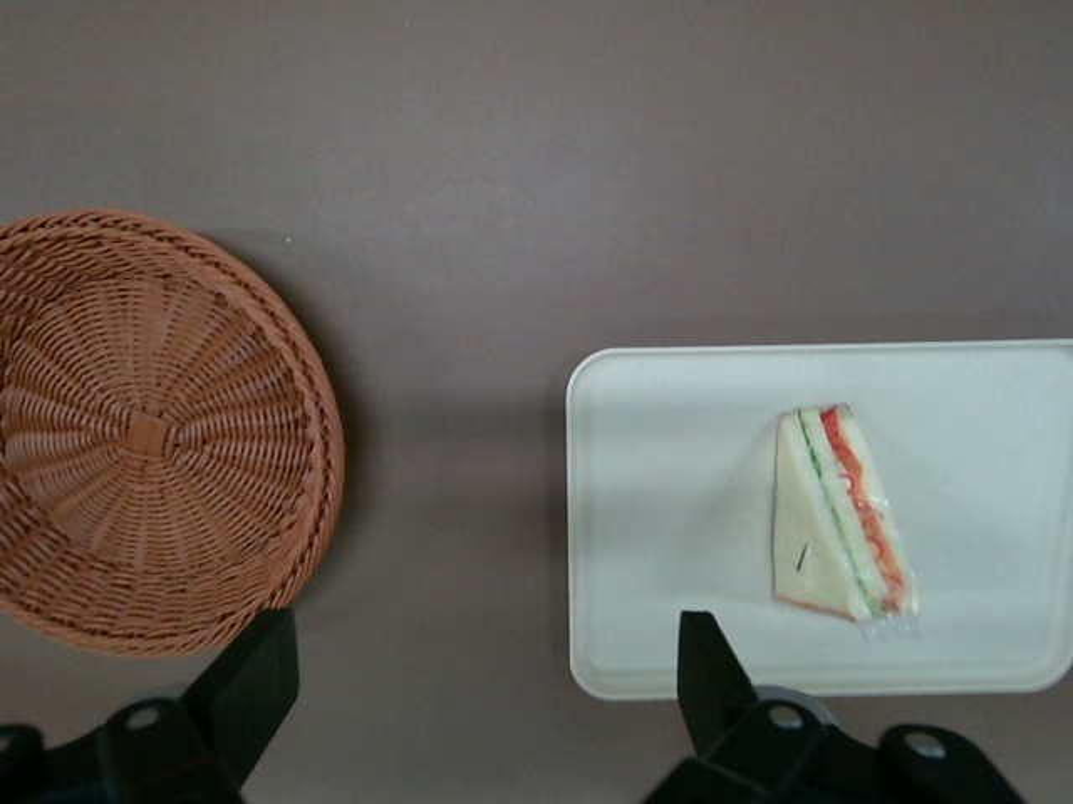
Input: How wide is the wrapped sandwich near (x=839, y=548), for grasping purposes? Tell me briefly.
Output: About 7.6cm, judging by the image.
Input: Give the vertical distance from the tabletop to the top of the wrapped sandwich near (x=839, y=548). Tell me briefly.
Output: Its top is 10.5cm up.
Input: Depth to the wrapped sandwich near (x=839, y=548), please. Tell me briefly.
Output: Close to 39.4cm.
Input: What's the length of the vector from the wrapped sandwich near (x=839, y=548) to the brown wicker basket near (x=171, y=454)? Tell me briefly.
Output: That's roughly 44.6cm.
